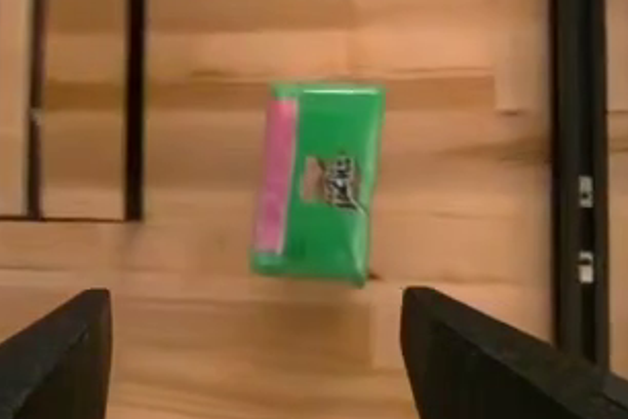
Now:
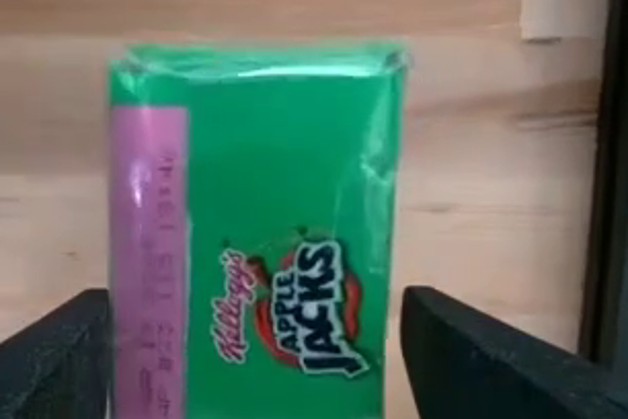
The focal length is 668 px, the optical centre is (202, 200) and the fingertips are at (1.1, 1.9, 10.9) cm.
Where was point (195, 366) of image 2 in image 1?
[292, 204]
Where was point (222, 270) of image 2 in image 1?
[307, 164]
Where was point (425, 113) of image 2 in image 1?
[441, 155]
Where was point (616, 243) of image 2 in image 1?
[563, 232]
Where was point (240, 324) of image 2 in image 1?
[311, 187]
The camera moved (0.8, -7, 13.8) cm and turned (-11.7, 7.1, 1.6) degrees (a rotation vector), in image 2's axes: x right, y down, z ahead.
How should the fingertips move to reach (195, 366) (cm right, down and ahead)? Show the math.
Match in image 1: (292, 204)
Lens distortion: small
With the camera's turn undone = (292, 204) rotated by (11.7, -7.1, -1.6) degrees = (208, 65)
Parallax in y = 65 - 366 = -301 px
Pixels from centre = 65 - 200 = -135 px
Depth = (focal length * move down - pixels from centre * move ahead) / parallax = (668 * (-7) - (-135) * 13.8) / (-301) = (-4676 - (-1863)) / (-301) = -2813 / (-301) = 9.3 cm
Right of the camera = (x - centre x) * depth / focal length = (195 - 202) * 9.3 / 668 = -0.1 cm
Down from the camera = (y - centre y) * depth / focal length = (366 - 200) * 9.3 / 668 = 2.3 cm
From the fingertips = (right, down, depth) - fingertips = (-0.1, 2.3, 9.3) - (1.1, 1.9, 10.9) = (-1.2, 0.4, -1.6) cm
Is that point where the fingertips would close? yes
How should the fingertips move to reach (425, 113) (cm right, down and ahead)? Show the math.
Match in image 1: (441, 155)
Lens distortion: small
With the camera's turn undone = (441, 155) rotated by (11.7, -7.1, -1.6) degrees = (354, 13)
Parallax in y = 13 - 113 = -100 px
Pixels from centre = 13 - 200 = -187 px
Depth = (focal length * move down - pixels from centre * move ahead) / parallax = (668 * (-7) - (-187) * 13.8) / (-100) = (-4676 - (-2580.6)) / (-100) = -2095.4 / (-100) = 21.0 cm
Right of the camera = (x - centre x) * depth / focal length = (425 - 202) * 21.0 / 668 = 7.0 cm
Down from the camera = (y - centre y) * depth / focal length = (113 - 200) * 21.0 / 668 = -2.7 cm
From the fingertips = (right, down, depth) - fingertips = (7.0, -2.7, 21.0) - (1.1, 1.9, 10.9) = (5.9, -4.6, 10.1) cm
Is that point where the fingertips would close? no
